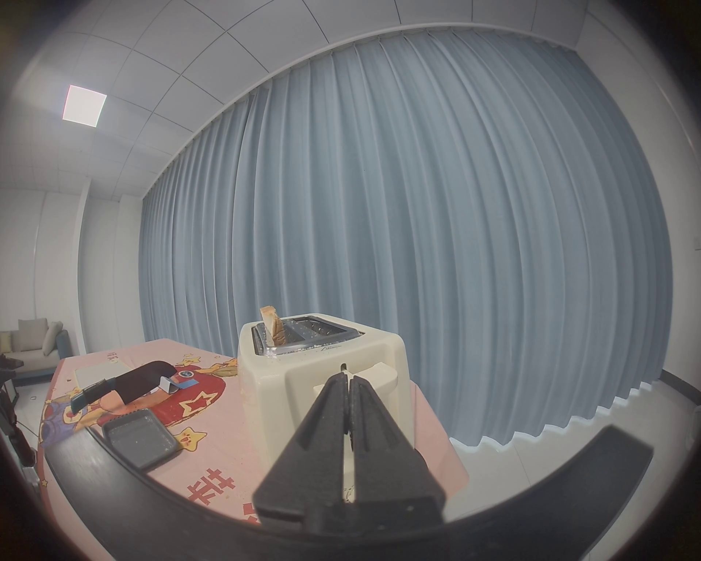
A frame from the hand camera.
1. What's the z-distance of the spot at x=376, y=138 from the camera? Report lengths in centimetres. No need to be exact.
86
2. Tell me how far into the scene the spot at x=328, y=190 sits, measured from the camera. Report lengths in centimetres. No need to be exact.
101
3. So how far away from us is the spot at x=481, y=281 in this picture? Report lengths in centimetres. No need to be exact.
75
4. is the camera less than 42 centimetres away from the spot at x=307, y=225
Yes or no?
No
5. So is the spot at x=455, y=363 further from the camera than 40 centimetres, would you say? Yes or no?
Yes
